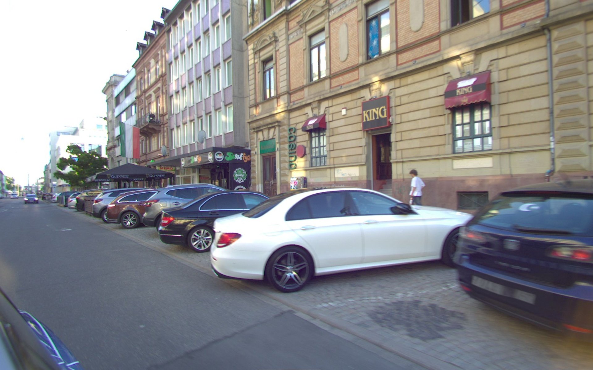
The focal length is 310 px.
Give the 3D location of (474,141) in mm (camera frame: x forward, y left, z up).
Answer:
(9501, -5625, 1261)

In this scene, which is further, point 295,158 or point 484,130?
point 295,158

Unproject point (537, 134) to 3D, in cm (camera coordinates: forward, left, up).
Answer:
(824, -658, 128)

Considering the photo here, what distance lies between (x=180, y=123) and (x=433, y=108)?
67.0 feet

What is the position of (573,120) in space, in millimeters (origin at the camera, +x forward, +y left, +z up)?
(7568, -6917, 1520)

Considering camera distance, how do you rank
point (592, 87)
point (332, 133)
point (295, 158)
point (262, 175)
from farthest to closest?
point (262, 175) > point (295, 158) > point (332, 133) > point (592, 87)

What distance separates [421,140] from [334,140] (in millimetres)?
3984

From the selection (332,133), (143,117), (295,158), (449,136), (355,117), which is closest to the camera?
(449,136)

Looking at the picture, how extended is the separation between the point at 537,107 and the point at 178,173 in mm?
25942

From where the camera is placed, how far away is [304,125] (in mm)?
14418

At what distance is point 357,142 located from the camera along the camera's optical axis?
41.8 ft

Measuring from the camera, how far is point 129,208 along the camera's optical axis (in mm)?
12166

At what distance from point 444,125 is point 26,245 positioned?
13324 millimetres

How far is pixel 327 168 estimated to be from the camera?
549 inches

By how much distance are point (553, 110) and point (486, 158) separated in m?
1.90

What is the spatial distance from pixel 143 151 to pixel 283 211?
1453 inches

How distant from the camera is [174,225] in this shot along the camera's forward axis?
712 cm

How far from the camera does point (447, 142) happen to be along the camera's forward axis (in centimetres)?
998

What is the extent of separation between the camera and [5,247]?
885 centimetres

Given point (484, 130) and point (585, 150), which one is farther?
point (484, 130)

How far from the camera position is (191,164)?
19548mm

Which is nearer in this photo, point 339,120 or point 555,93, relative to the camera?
point 555,93

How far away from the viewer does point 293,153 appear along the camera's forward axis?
15.8 meters
